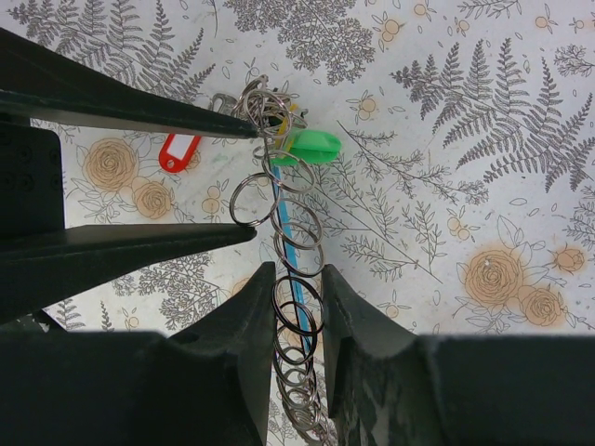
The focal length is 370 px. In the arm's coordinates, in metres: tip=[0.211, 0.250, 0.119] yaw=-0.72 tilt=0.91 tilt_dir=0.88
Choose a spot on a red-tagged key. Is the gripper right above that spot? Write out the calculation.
Red-tagged key: pixel (178, 148)
Where the gripper would land: (305, 258)
Offset right in the picture ≈ -0.090 m
Offset up in the picture ≈ 0.078 m
Picture right, in the arm's axes = (cos(yaw), sin(yaw)) = (cos(-0.72), sin(-0.72)) = (0.752, -0.659)
Picture up, in the arm's axes = (-sin(yaw), cos(yaw)) = (0.659, 0.752)
Move = offset right × picture right + offset up × picture up = -0.090 × (0.752, -0.659) + 0.078 × (0.659, 0.752) = (-0.016, 0.118) m
Goal = tip + move = (0.211, 0.250) + (-0.016, 0.118) = (0.195, 0.368) m
Length of the move = √((-0.016)² + 0.118²) = 0.119 m
Lined up (within 0.02 m)? 0.119 ≥ 0.02, so no
